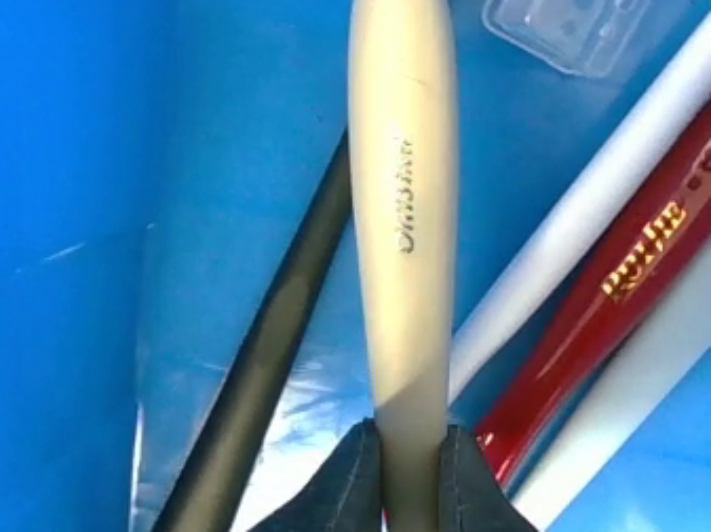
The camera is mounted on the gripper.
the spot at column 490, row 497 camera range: 4.0 inches
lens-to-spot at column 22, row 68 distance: 4.4 inches
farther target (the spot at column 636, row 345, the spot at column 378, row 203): the spot at column 636, row 345
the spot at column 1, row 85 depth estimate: 4.3 inches
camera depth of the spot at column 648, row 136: 5.5 inches
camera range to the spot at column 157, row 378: 6.7 inches
